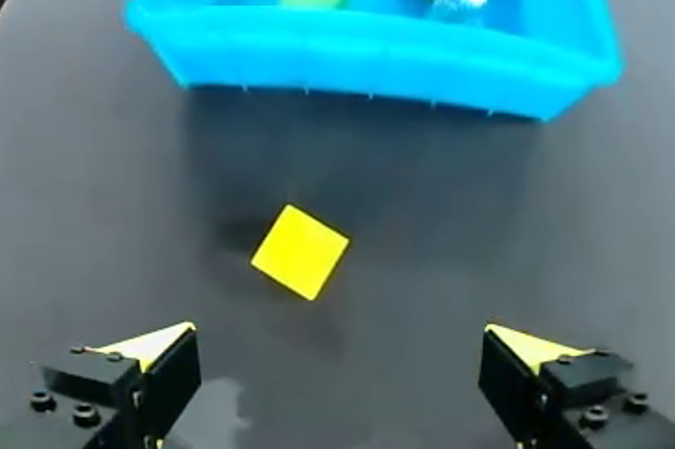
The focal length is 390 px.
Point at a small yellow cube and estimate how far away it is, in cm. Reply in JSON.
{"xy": [299, 250], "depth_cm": 16.3}
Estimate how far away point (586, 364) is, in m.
0.067
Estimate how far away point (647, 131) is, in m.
0.219
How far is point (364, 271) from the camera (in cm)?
19.0
